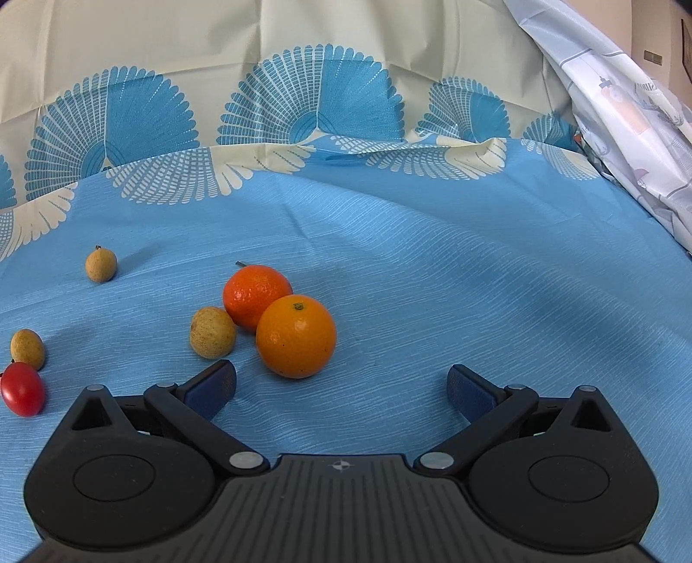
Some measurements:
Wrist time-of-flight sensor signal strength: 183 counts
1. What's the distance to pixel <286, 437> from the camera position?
approximately 117mm
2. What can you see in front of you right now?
I see several small round fruits, including two orange ones, some tan ones and a red one, resting on a blue cloth in front of my black gripper.
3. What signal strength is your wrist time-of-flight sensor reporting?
183 counts.
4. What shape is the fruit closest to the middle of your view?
Round, like a ball.
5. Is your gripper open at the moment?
Yes, it's open.
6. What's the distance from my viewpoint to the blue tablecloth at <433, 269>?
approximately 201mm
